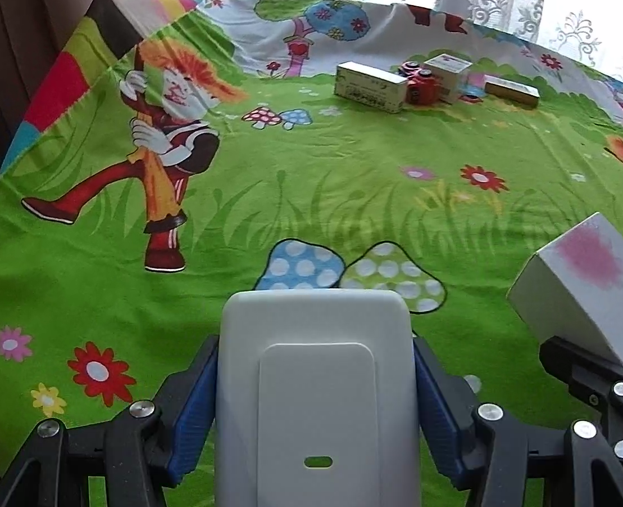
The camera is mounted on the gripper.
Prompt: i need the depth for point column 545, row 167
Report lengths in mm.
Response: 268 millimeters

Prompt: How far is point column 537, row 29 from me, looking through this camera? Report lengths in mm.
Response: 430 millimeters

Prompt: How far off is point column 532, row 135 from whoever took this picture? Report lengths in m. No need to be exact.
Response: 0.31 meters

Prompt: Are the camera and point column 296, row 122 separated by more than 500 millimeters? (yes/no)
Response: No

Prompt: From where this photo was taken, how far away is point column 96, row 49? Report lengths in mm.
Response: 209 millimeters

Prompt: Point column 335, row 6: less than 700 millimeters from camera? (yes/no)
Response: Yes

